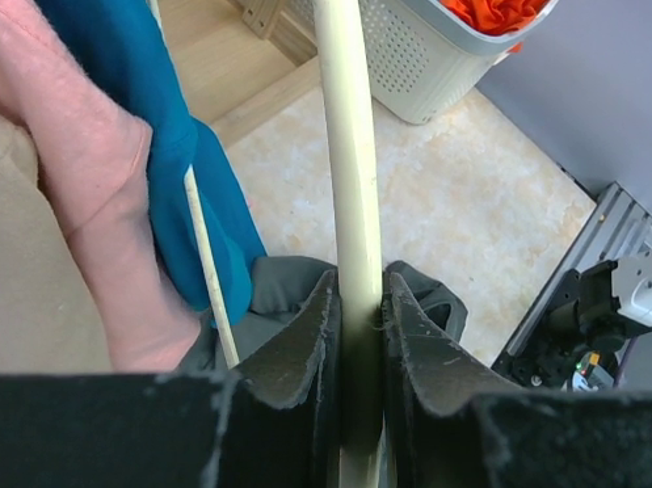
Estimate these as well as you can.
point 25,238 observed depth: 7 inches
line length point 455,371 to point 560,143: 34 inches
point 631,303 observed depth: 20 inches
